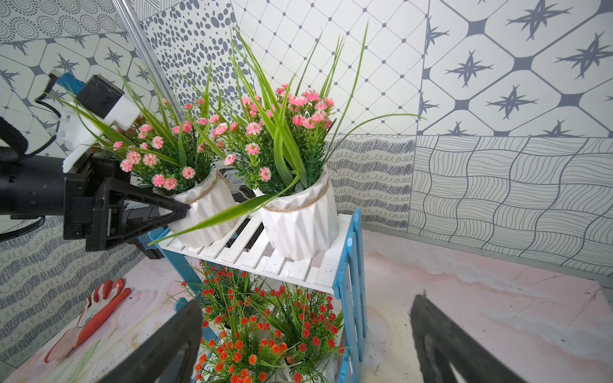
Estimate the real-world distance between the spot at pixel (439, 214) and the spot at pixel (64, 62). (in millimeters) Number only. 1020
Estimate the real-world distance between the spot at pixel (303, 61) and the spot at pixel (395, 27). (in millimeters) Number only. 199
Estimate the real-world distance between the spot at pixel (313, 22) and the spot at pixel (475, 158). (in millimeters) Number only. 418
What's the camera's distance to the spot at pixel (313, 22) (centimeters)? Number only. 44.0
